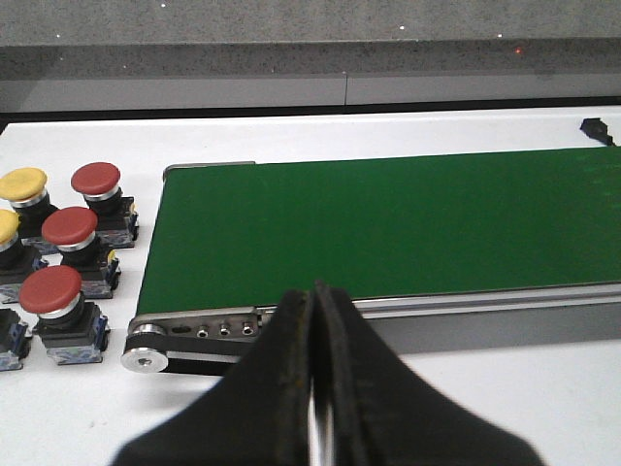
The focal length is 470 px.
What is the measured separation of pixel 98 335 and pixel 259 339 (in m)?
0.305

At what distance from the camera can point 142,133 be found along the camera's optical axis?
56.8 cm

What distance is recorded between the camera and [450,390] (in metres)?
0.341

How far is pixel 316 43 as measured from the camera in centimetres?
53.1

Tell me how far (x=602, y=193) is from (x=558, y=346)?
128 millimetres

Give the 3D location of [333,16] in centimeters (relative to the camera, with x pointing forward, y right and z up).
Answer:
(58.0, 2.7, 23.6)

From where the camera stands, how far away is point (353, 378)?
0.243ft

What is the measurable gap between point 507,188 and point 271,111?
31.4 centimetres

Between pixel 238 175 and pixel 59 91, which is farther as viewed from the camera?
pixel 59 91

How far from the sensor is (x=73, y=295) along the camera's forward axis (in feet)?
1.023

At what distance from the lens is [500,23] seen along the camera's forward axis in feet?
1.852

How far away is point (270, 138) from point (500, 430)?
1.707 ft

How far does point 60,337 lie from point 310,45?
0.380m

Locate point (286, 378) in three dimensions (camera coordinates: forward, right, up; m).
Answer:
(0.075, -0.004, -0.026)

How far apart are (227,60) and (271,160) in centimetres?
12.5

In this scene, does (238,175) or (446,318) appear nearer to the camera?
(446,318)

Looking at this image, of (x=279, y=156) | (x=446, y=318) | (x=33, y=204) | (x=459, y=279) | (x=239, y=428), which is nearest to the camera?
(x=239, y=428)

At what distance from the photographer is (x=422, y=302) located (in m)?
0.317

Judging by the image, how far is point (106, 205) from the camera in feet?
1.319

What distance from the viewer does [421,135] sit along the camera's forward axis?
22.33 inches

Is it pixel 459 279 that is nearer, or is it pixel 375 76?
pixel 459 279

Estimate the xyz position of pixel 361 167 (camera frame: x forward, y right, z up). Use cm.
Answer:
(41.3, 4.3, 3.8)

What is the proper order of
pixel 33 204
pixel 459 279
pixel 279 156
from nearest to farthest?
pixel 459 279 → pixel 33 204 → pixel 279 156
